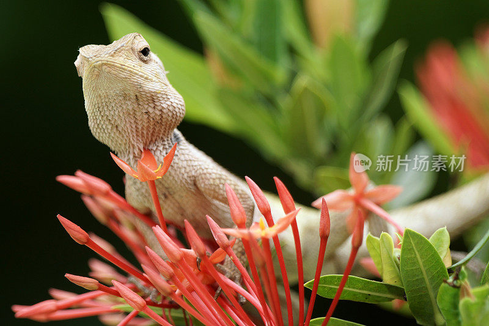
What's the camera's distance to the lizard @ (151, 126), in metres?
About 0.218 metres

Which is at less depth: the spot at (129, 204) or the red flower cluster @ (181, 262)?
The red flower cluster @ (181, 262)

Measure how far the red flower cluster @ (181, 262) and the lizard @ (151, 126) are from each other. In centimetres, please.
About 4.4 centimetres

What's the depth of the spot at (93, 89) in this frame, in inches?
About 8.1 inches

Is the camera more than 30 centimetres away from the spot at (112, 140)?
No

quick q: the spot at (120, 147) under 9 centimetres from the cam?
No

